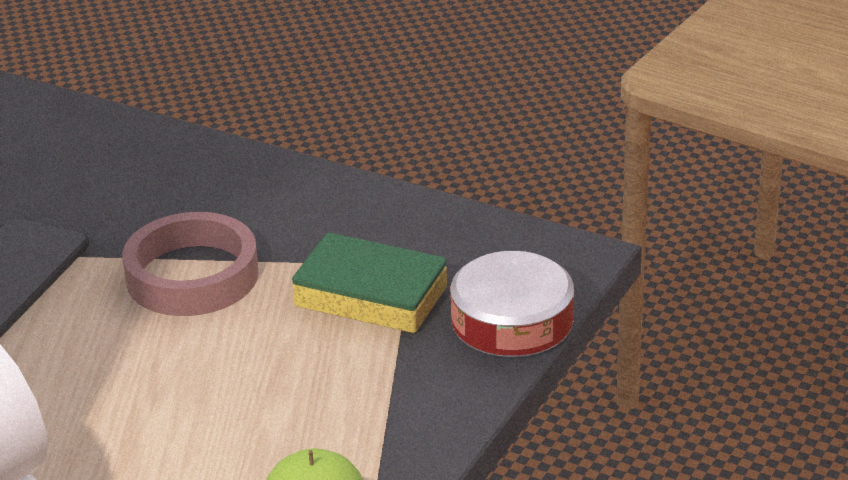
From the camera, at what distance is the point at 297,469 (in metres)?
1.143

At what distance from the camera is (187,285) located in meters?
1.356

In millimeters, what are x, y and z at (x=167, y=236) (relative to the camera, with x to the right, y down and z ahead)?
(-189, -3, 1425)

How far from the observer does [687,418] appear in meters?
2.380

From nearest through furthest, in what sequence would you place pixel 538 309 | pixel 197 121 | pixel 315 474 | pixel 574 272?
pixel 315 474, pixel 538 309, pixel 574 272, pixel 197 121

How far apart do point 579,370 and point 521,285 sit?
1.151 metres

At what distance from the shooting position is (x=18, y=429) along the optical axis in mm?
1098

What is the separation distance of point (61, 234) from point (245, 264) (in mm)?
159

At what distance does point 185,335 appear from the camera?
1348mm

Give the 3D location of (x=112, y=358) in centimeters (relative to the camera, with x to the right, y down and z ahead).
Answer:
(-21.4, 8.2, 132.9)

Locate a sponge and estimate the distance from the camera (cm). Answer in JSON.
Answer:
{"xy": [370, 282], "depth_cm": 134.9}

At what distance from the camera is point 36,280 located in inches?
54.86

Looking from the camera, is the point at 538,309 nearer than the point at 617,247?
Yes

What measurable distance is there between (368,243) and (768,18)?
101.0cm

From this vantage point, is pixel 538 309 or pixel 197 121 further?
pixel 197 121

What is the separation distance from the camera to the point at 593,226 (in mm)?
2726

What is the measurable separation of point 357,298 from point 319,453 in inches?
8.15

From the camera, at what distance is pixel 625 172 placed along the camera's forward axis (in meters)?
2.208
